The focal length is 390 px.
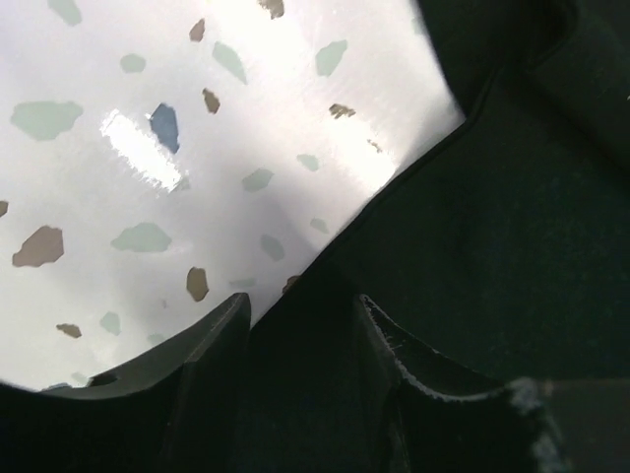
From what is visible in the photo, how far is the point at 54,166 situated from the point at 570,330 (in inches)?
8.64

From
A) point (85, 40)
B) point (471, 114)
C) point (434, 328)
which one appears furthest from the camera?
point (434, 328)

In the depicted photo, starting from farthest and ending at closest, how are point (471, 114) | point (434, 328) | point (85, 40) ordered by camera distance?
point (434, 328) > point (471, 114) > point (85, 40)

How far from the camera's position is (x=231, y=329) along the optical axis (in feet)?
0.380

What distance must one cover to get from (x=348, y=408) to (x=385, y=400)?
88mm

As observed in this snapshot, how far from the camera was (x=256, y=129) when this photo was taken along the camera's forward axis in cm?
13.4

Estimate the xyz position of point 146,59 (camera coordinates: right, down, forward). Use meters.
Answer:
(-0.057, -0.058, 0.123)

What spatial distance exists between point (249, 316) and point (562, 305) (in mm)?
136

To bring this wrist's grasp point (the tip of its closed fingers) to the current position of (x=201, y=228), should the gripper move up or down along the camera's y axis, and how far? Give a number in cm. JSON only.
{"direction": "up", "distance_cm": 2.9}

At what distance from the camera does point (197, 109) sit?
0.424ft

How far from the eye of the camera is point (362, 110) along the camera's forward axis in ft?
0.447

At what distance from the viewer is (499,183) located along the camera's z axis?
0.480 feet

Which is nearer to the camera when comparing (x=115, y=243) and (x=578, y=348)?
(x=115, y=243)

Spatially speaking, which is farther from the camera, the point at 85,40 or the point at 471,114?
the point at 471,114

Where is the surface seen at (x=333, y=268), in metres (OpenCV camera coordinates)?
(0.005, 0.011, 0.151)

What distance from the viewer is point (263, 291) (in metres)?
0.151

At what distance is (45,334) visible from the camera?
14.3 centimetres

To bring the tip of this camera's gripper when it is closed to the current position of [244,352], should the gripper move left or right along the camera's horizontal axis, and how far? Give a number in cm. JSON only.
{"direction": "left", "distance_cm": 1.9}

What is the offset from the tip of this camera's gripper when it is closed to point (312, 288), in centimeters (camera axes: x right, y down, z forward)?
(0.5, -0.5, 0.3)

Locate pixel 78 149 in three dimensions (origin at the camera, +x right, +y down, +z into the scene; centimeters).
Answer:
(-8.2, -3.0, 12.7)

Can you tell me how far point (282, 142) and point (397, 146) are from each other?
0.042m

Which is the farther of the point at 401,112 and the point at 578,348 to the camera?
the point at 578,348

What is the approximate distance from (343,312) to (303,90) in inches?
3.33

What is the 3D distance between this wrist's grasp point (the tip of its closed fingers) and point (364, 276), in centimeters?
2.7

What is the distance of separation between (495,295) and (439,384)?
0.351ft

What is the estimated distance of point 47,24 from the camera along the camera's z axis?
0.117 m

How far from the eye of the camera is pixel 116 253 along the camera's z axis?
139 millimetres
